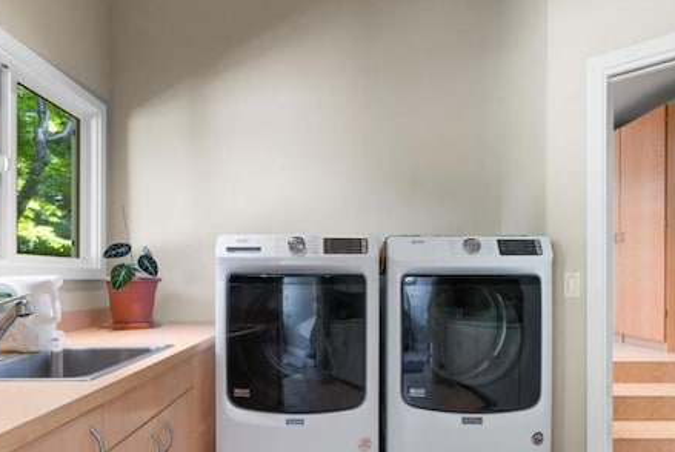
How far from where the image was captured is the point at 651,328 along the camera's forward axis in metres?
3.64

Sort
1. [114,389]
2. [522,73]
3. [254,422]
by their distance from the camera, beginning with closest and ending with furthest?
[114,389], [254,422], [522,73]

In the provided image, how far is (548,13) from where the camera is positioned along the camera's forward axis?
2.09 metres

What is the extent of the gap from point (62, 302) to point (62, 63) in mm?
1117

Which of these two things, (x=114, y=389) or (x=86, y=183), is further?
(x=86, y=183)

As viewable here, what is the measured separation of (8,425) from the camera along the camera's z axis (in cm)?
74

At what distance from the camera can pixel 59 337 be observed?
1.59m

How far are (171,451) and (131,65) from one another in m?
2.12

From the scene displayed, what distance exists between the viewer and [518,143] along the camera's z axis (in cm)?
232

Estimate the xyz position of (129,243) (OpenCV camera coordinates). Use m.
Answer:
(-1.17, 0.11, 2.51)

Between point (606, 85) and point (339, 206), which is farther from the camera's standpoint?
point (339, 206)

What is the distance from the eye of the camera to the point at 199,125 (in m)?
2.57

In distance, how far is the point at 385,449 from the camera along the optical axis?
72.1 inches

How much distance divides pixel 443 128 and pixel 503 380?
1.45 m

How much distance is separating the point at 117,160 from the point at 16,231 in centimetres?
77

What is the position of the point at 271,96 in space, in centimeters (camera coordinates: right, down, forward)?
(-37, -72, 259)

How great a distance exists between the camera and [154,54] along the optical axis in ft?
8.59

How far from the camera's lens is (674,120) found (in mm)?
3686

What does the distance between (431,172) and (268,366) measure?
1445 millimetres

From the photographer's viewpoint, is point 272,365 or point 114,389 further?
point 272,365

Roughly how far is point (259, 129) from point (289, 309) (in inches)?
48.0

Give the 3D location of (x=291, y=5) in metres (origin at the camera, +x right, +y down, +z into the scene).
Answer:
(-0.26, -1.24, 2.64)

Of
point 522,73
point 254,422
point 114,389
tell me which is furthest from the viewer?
point 522,73
